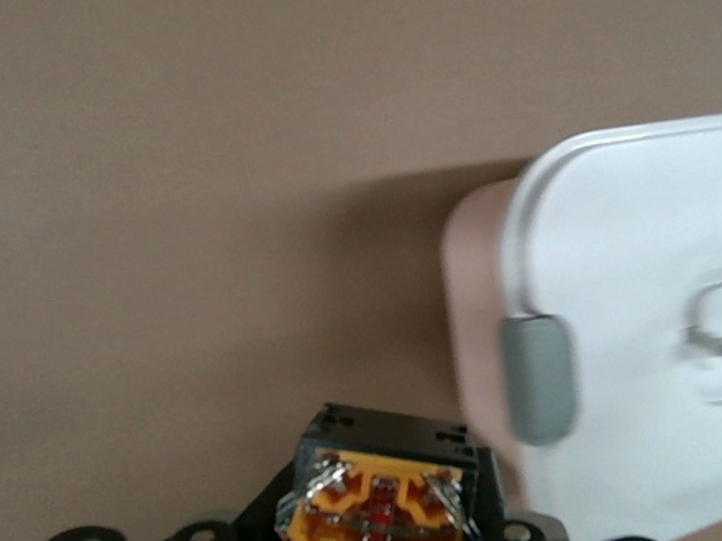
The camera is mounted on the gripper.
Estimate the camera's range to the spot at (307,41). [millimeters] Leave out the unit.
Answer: 418
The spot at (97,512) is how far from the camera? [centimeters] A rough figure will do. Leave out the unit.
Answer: 41
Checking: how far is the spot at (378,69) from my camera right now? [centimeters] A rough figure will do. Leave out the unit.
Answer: 43
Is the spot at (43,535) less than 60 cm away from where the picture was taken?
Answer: yes
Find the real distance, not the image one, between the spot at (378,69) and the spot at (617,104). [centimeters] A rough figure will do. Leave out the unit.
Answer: 20
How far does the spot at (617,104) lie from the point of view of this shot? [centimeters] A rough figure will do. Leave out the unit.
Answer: 49
